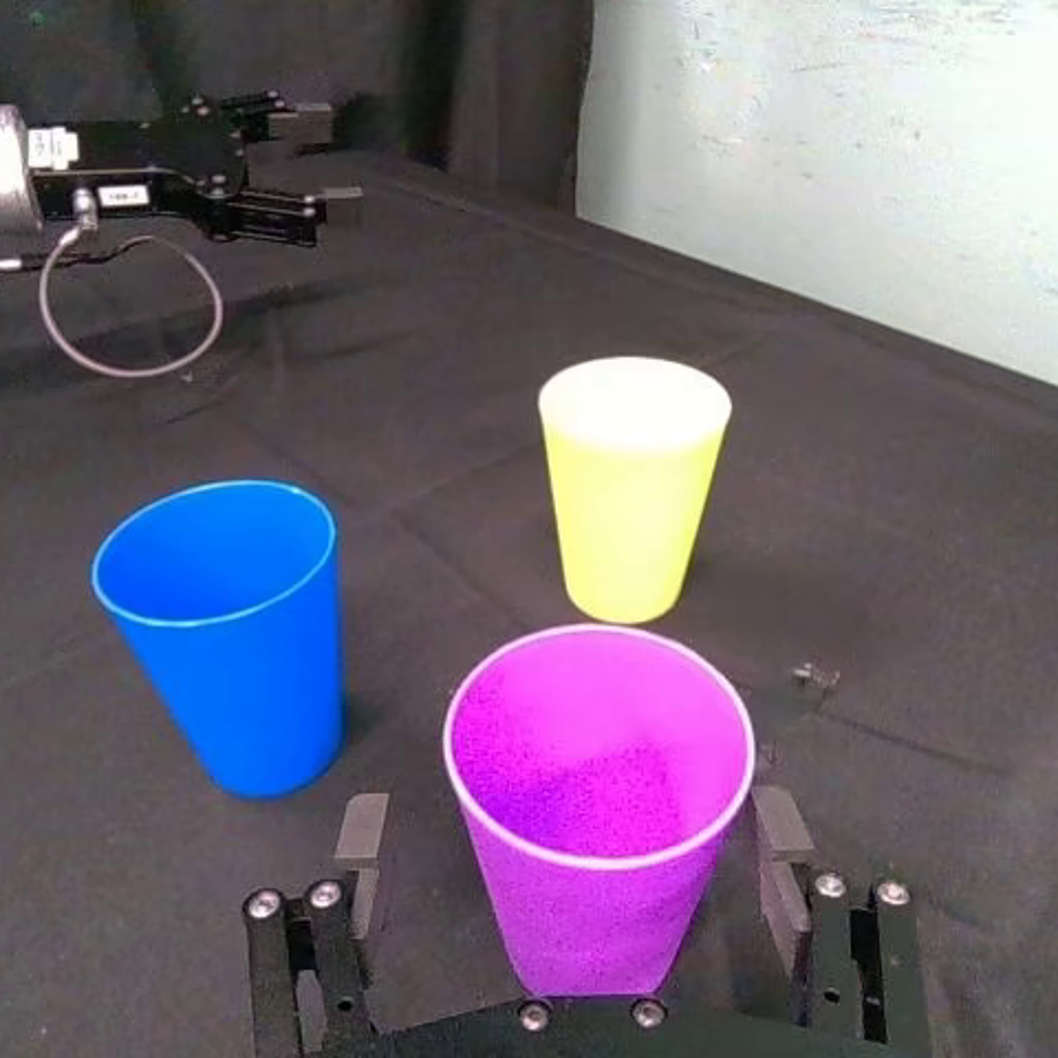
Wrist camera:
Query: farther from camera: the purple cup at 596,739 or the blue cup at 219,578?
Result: blue cup
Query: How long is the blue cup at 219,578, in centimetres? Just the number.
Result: 9.2
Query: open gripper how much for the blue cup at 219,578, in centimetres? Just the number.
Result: 5.6
